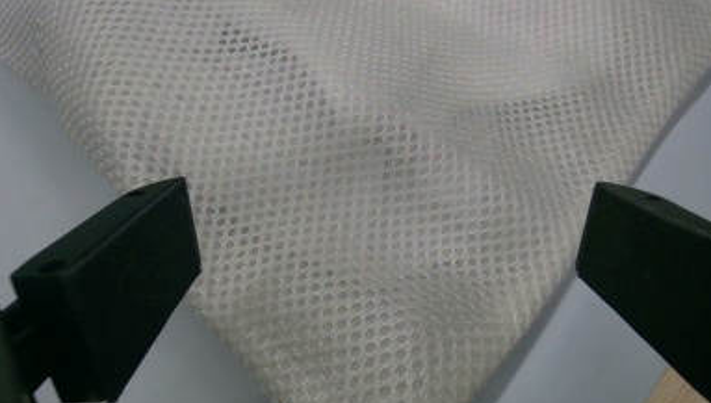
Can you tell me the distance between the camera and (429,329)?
0.12 metres

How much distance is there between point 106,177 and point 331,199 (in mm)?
78

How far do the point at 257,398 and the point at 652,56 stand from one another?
0.716 feet

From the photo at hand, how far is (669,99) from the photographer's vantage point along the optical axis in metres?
0.17

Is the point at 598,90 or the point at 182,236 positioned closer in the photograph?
the point at 182,236

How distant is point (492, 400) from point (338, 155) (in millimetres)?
102

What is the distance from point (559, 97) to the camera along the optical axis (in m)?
0.17

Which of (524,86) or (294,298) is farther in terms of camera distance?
(524,86)

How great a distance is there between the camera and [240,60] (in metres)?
0.17

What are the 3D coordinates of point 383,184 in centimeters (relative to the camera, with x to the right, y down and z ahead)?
(1.0, -0.6, 15.0)

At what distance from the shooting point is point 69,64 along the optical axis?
15.5 cm

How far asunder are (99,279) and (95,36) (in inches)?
5.35

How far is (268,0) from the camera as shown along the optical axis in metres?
0.18

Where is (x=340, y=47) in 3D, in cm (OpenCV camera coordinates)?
(-0.6, -6.7, 17.5)

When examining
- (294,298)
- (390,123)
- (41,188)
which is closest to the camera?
(294,298)

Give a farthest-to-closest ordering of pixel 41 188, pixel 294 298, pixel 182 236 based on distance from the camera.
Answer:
pixel 41 188 → pixel 294 298 → pixel 182 236

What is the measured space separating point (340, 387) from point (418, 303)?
3.5 cm

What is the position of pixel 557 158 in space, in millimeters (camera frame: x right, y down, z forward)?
(79, -17, 155)

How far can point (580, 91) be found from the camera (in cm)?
16.8

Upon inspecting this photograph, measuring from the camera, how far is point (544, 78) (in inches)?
6.82

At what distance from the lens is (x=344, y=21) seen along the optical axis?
186 millimetres

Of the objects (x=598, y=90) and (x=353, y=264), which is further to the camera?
(x=598, y=90)

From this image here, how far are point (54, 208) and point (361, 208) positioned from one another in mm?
150
